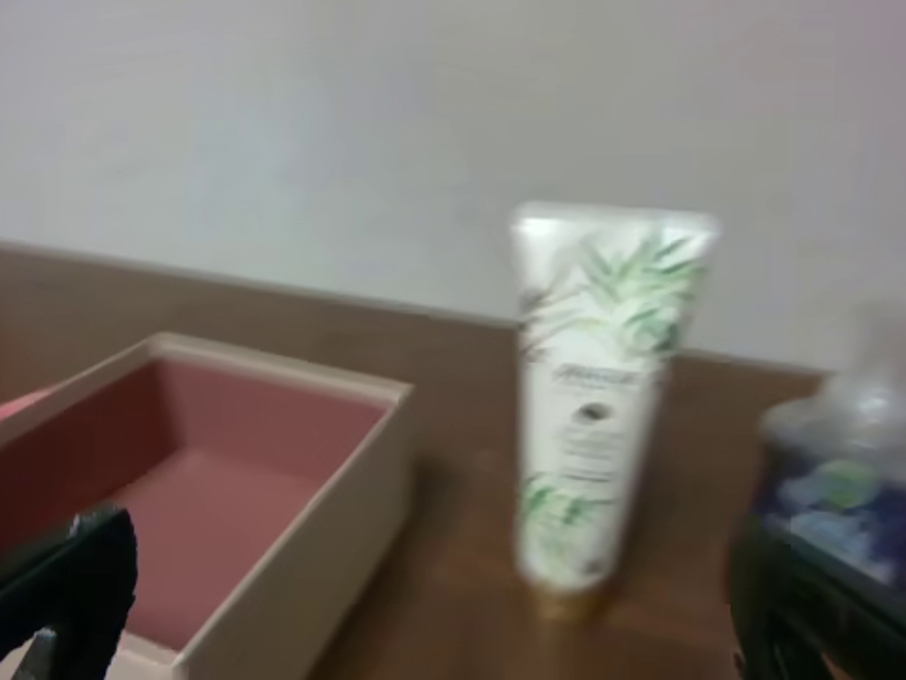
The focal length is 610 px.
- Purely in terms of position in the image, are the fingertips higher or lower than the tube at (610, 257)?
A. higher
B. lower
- B
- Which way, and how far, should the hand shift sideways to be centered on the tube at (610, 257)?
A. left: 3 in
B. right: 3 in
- B
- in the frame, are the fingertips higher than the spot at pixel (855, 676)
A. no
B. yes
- B
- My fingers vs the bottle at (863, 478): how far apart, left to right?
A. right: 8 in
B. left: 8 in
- A
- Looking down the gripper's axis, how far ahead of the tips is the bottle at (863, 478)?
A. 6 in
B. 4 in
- A
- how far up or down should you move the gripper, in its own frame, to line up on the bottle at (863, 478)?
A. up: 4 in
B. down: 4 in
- B
